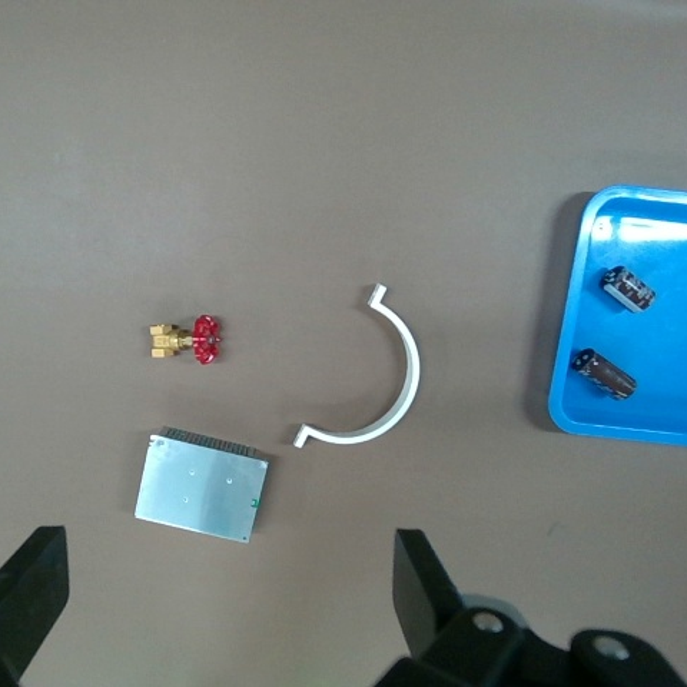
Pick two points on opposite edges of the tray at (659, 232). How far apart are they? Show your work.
True span ≈ 26.2 cm
Edge pixels: (631, 438), (656, 189)
Span in the image = √((656 - 631)² + (438 - 189)²) = 250 px
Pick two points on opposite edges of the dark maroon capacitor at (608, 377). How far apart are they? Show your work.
True span ≈ 6.8 cm
Edge pixels: (577, 355), (630, 393)
Span in the image = √((630 - 577)² + (393 - 355)²) = 65 px
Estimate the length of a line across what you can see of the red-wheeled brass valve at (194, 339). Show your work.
True span ≈ 7.4 cm
Edge pixels: (152, 339), (221, 339)
Span in the image = 221 - 152 = 69 px
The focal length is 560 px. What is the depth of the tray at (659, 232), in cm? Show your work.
Distance = focal length × true span / span in the image = 560 × 26.2 / 250 = 58.7 cm
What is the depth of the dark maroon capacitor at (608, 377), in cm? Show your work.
Distance = focal length × true span / span in the image = 560 × 6.8 / 65 = 58.6 cm
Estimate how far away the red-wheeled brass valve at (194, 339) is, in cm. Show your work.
Distance = focal length × true span / span in the image = 560 × 7.4 / 69 = 60.1 cm
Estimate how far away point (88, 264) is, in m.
0.608
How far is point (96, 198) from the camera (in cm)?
59.8
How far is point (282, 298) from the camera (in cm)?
61.0
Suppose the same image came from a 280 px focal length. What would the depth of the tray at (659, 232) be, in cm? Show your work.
Distance = focal length × true span / span in the image = 280 × 26.2 / 250 = 29.3 cm
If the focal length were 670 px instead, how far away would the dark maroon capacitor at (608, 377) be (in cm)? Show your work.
Distance = focal length × true span / span in the image = 670 × 6.8 / 65 = 70.1 cm
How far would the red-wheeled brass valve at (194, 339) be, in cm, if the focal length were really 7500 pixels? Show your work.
Distance = focal length × true span / span in the image = 7500 × 7.4 / 69 = 804.3 cm
